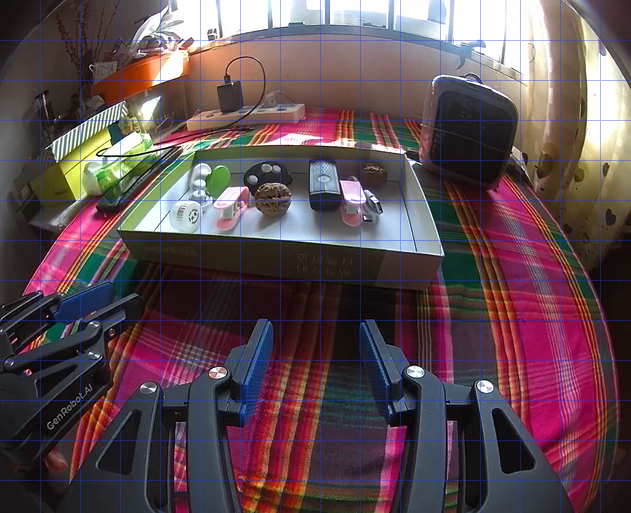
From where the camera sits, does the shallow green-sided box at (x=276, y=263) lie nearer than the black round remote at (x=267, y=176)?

yes

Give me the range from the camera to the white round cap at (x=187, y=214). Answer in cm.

18.1 cm

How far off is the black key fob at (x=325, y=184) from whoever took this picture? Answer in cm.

20.2 cm

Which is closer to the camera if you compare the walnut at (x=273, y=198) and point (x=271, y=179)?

the walnut at (x=273, y=198)

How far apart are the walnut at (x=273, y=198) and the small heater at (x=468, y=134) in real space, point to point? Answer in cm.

22.7 cm

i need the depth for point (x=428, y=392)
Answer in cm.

6.7 cm

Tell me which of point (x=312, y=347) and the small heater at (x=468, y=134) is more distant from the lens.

the small heater at (x=468, y=134)

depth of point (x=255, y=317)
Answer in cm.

14.7 cm

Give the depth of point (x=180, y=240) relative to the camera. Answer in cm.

14.9 cm

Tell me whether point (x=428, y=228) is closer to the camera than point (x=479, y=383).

no

